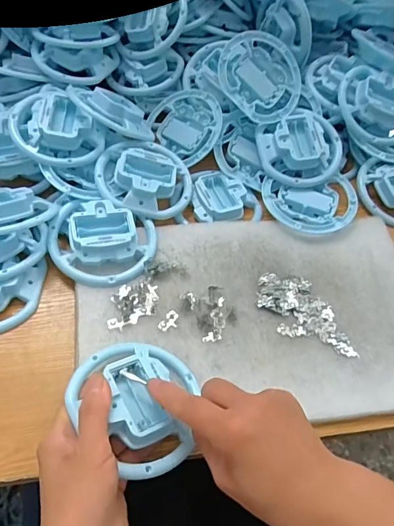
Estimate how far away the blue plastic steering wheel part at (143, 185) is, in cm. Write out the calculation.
Edges: (94, 181), (192, 181)
Real size ≈ 10.5 cm
Size in the image = 192 − 94 = 98 px
Focal length ≈ 410 px
Distance = focal length × real size ÷ size in the image = 410 × 10.5 ÷ 98 = 43.9 cm
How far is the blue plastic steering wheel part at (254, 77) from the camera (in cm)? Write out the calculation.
Edges: (258, 30), (258, 124)
Real size ≈ 11.1 cm
Size in the image = 124 − 30 = 94 px
Distance = focal length × real size ÷ size in the image = 410 × 11.1 ÷ 94 = 48.4 cm
